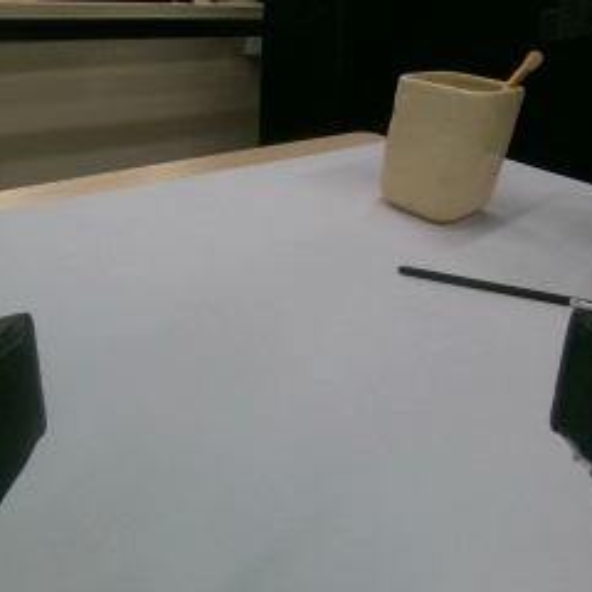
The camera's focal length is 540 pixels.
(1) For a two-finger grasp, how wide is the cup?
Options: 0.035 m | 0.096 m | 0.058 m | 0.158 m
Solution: 0.096 m
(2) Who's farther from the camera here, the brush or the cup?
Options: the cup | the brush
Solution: the cup
